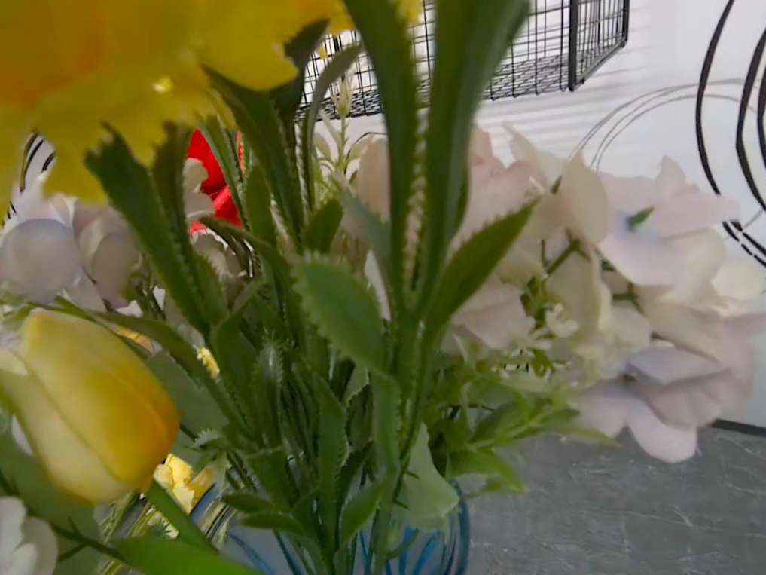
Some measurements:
Question: I'd like the real length of the yellow tulip @ (93, 407), please. Answer in a sentence.
Answer: It comes to about 45 millimeters.

Question: depth from camera for the yellow tulip @ (93, 407)
Tell me briefly.
Answer: 113 millimeters from the camera.

